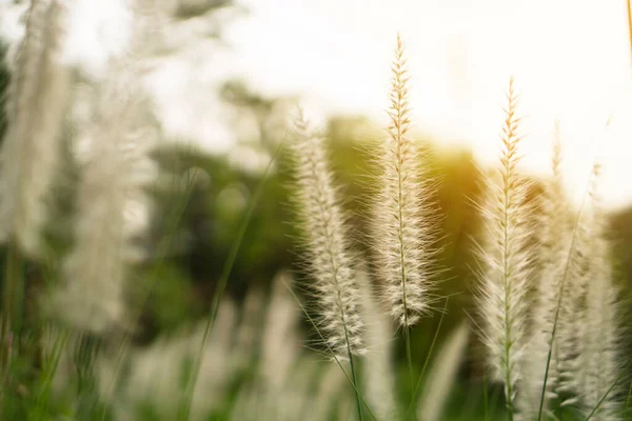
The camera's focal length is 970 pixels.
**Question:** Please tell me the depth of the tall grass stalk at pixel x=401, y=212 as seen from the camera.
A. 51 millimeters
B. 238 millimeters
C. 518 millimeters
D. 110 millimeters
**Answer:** C

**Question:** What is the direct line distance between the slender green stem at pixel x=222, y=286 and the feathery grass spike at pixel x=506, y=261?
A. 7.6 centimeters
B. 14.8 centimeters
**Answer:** B

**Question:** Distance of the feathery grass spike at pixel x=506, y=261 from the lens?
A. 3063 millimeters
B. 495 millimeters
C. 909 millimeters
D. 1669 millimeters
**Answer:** B

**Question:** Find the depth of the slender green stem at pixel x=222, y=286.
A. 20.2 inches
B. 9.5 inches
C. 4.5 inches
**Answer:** A

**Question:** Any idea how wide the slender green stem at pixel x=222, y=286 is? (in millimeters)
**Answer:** 4 millimeters

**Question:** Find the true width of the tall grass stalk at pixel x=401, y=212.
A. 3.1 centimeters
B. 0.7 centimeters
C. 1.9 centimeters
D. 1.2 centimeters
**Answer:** A

